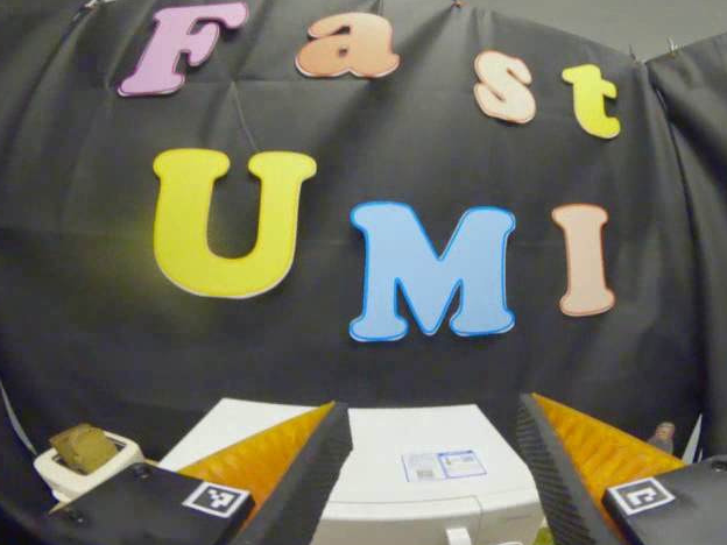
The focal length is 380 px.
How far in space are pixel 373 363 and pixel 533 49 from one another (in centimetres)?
117.3

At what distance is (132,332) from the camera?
67.2cm

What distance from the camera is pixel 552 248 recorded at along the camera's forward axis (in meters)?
0.832

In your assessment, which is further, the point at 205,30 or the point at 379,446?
the point at 205,30

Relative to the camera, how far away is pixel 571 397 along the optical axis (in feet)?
2.567

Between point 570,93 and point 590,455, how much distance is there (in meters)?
1.212

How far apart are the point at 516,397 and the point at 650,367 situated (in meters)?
0.413

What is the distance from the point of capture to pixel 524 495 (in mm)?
312

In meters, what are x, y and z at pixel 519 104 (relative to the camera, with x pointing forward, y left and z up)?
(0.863, -0.416, 0.528)

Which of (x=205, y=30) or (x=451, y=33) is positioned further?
(x=451, y=33)

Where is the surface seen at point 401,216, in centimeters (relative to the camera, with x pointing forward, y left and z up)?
(79.1, -8.0, 13.8)

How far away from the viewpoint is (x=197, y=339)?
2.316 feet

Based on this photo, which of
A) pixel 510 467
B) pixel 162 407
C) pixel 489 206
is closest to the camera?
pixel 510 467

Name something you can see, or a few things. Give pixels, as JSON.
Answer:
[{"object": "white microwave oven", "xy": [409, 522]}, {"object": "white appliance", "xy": [78, 482]}]

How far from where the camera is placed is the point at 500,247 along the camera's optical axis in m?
0.812

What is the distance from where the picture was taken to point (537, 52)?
0.916 metres

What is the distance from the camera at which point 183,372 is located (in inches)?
27.33

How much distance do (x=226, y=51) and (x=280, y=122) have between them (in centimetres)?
30.0
